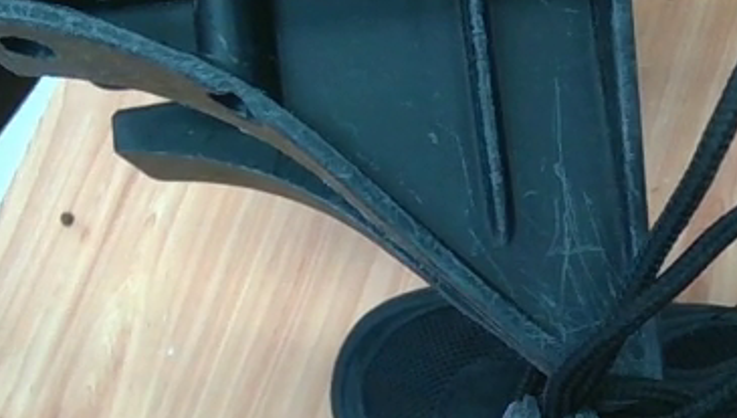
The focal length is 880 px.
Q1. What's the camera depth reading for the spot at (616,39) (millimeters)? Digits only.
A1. 135

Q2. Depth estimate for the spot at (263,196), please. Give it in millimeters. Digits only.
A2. 415

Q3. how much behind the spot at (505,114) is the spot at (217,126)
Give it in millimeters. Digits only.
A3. 51

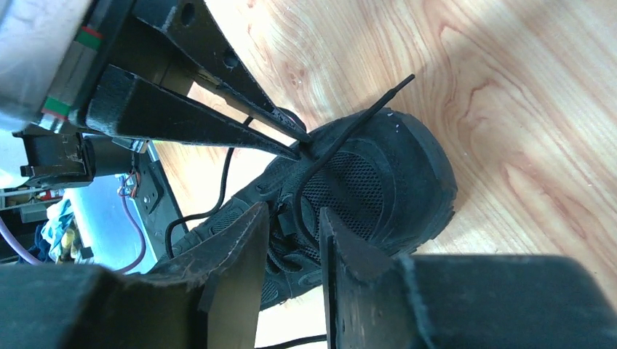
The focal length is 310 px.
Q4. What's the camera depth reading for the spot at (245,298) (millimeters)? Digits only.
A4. 94

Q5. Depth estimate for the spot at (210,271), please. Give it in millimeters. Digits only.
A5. 71

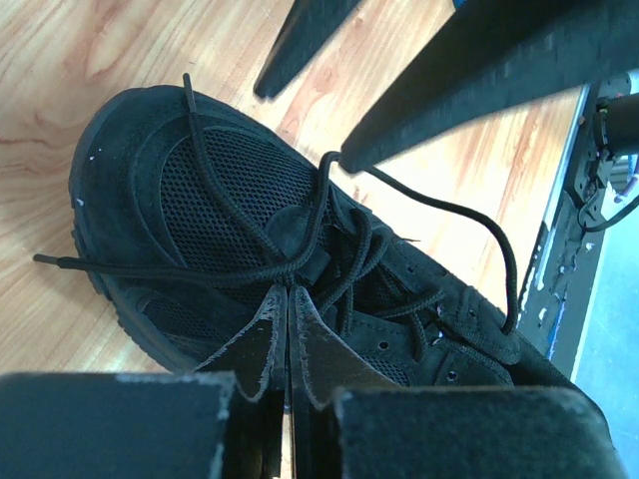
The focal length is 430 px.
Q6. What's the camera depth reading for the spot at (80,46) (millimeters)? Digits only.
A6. 172

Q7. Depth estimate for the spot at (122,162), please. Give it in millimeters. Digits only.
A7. 128

